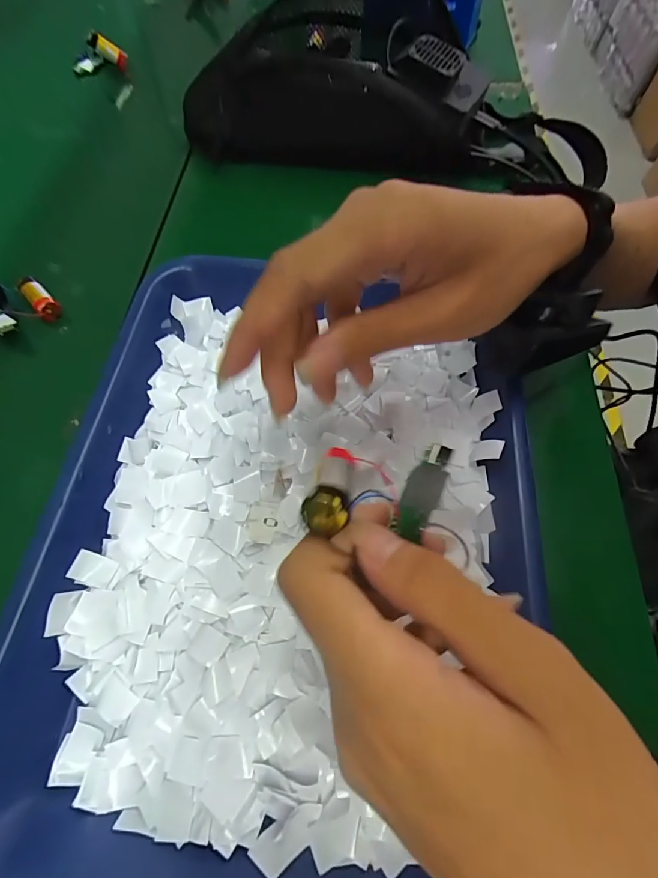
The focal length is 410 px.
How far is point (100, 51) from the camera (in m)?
0.436
